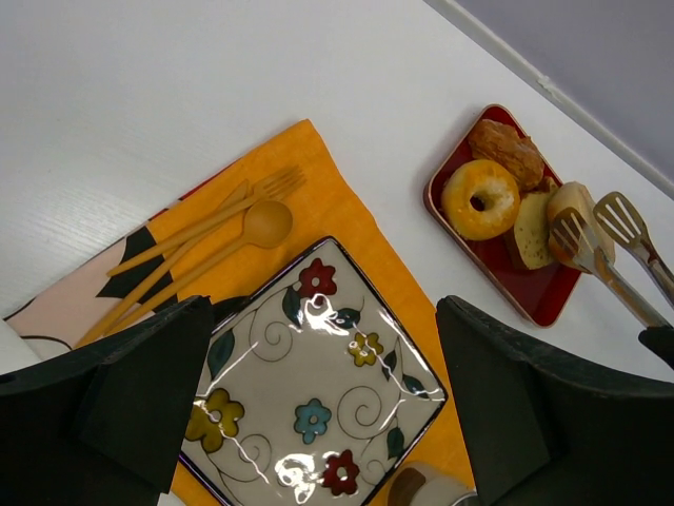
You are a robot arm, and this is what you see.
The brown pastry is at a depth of 45 centimetres.
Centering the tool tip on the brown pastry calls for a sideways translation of 19 centimetres right.
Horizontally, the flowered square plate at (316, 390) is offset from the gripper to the left.
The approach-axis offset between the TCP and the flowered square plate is 6 centimetres.
